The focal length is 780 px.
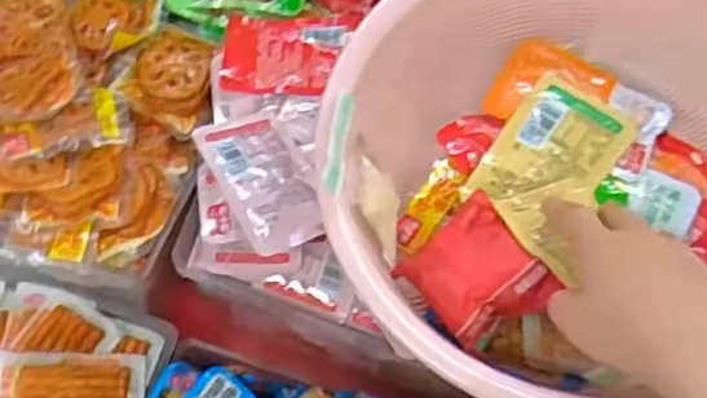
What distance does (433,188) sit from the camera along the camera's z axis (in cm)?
56.1

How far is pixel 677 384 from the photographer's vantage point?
0.399m

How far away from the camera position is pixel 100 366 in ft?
2.051

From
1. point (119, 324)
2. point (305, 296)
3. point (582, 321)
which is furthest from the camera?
point (119, 324)

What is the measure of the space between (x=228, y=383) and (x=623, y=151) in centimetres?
33.1

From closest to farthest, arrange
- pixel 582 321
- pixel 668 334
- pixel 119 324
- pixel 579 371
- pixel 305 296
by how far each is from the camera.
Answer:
pixel 668 334, pixel 582 321, pixel 579 371, pixel 305 296, pixel 119 324

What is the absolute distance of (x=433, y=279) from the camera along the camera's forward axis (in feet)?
1.695

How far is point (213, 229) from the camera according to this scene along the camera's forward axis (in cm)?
58.7

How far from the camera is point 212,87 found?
642 millimetres

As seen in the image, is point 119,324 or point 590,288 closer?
point 590,288

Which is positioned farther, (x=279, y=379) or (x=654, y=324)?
(x=279, y=379)

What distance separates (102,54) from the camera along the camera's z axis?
25.69 inches

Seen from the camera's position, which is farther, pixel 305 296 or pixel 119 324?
pixel 119 324

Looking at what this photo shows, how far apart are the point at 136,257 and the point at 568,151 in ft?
1.077

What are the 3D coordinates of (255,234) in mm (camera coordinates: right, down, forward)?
(-71, 25, 562)

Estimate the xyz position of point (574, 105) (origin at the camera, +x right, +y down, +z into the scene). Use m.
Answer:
(0.153, -0.067, 0.569)

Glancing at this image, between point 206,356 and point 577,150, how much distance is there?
1.089 feet

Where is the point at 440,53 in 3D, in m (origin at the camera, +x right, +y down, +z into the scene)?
(0.062, -0.107, 0.583)

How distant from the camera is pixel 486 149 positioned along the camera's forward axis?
56.8 cm

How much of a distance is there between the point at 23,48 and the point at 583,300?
47.3 cm

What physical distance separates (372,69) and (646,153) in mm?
198

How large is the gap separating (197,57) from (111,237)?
16.8cm

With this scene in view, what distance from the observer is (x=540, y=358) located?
523mm
